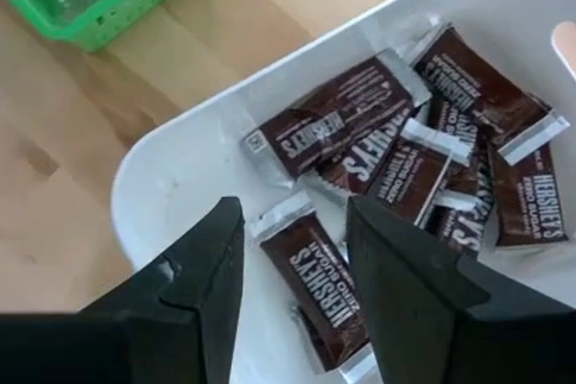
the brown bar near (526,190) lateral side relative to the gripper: Right
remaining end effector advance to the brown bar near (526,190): 95 mm
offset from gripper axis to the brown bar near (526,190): Right 113 mm; down 39 mm
